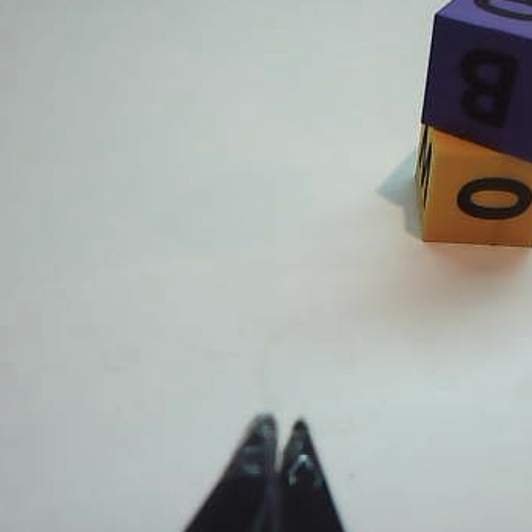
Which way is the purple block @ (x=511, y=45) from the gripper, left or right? right
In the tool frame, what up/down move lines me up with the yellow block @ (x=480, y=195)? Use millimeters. down by 73
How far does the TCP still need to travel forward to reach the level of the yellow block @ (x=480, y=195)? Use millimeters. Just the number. 187
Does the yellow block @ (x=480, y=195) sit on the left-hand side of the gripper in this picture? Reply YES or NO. NO
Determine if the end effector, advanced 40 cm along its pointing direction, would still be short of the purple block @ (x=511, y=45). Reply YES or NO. NO
